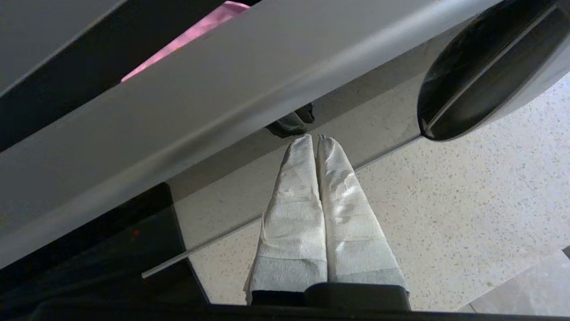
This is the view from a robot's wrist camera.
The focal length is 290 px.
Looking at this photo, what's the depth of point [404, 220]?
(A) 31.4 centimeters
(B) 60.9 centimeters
A
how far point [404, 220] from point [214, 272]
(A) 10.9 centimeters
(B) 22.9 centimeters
B
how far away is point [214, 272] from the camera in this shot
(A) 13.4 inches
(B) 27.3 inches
A
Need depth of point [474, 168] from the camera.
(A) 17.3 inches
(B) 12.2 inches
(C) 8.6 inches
B
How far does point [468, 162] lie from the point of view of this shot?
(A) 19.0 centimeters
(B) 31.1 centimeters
B
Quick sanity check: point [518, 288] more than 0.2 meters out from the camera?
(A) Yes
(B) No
A
